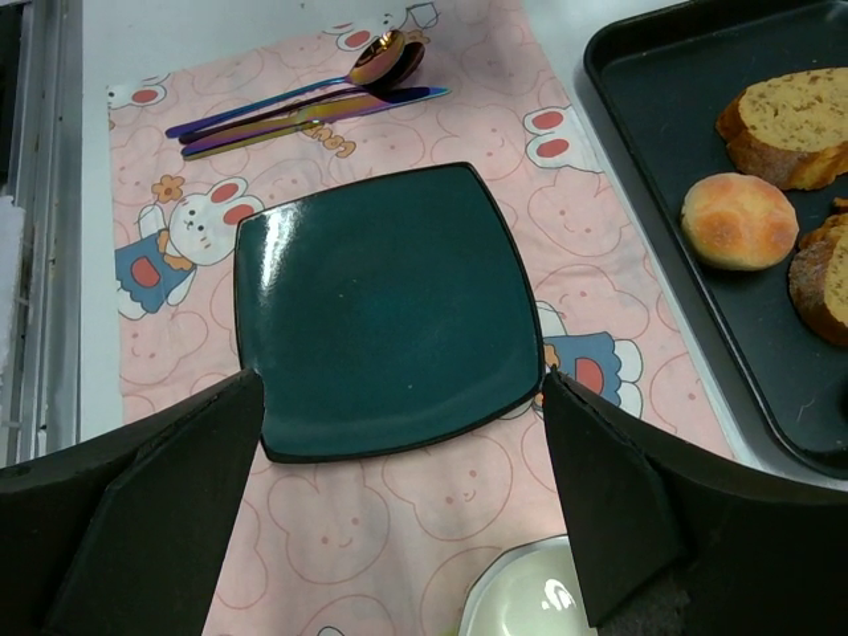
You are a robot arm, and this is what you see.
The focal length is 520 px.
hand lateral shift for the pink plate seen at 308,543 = Pink plate not visible
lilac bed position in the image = Not in view
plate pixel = 386,305
